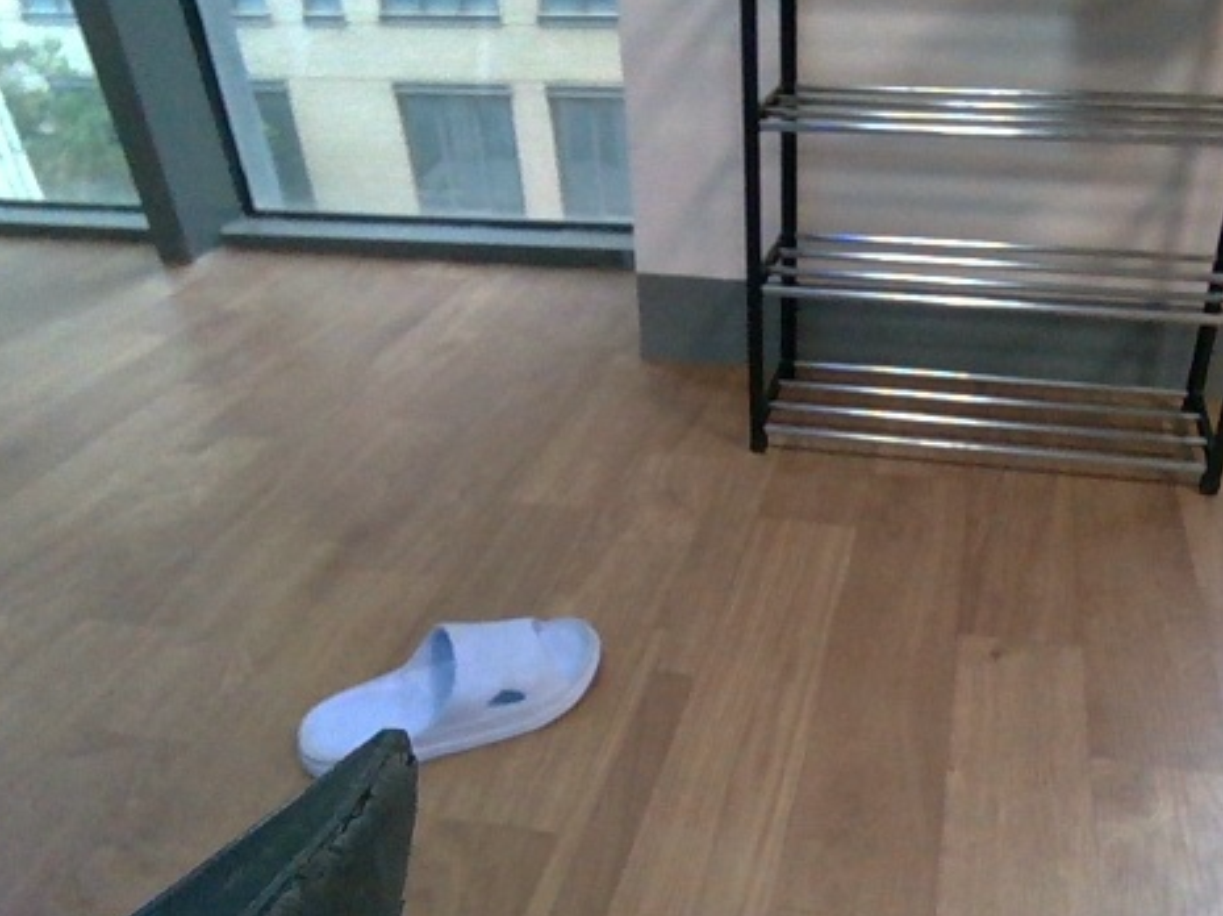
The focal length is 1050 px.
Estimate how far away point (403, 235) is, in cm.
180.0
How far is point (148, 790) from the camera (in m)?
0.778
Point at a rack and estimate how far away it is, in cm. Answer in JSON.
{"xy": [1019, 422], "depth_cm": 126.3}
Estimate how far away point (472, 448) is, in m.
1.214
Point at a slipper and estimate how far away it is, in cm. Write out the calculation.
Location: (482, 680)
Endpoints: (301, 728), (599, 648)
Size in pixels = sqrt((599 - 301)^2 + (728 - 648)^2) = 309 px
True size ≈ 23.9 cm
Depth = focal length * true size / size in pixels = 1050 * 23.9 / 309 = 81.2 cm
